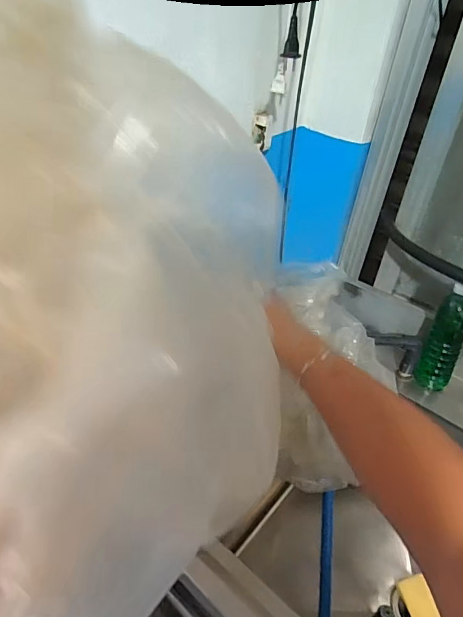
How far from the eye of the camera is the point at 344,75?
0.757 m

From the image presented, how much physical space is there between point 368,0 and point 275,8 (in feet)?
0.523

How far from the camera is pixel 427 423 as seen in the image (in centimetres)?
30.0

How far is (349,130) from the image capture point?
78.8 cm

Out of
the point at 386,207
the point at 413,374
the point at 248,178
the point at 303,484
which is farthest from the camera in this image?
the point at 386,207

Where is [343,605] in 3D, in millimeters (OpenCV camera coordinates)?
(231, 613, 869)

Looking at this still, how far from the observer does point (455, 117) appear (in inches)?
30.05

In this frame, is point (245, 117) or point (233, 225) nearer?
point (233, 225)

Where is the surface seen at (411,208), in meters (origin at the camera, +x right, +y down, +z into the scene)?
(0.375, -0.209, 0.877)

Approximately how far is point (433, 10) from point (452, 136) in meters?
0.209

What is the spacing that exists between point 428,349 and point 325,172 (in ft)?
1.332

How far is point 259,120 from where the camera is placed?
723 millimetres

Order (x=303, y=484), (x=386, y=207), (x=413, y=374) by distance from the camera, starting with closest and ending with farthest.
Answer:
(x=303, y=484) → (x=413, y=374) → (x=386, y=207)

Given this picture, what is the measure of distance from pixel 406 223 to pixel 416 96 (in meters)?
0.242

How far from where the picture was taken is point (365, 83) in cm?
73.7

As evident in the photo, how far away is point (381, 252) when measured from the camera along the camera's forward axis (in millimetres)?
969

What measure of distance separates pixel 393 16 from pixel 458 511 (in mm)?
719

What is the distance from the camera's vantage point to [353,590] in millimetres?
868

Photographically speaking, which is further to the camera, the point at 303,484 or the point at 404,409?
the point at 303,484

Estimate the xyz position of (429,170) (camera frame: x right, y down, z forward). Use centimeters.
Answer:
(39.0, -27.1, 82.7)

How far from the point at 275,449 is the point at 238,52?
1.927ft

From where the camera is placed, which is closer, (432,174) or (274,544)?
(432,174)

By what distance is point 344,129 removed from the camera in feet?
2.614
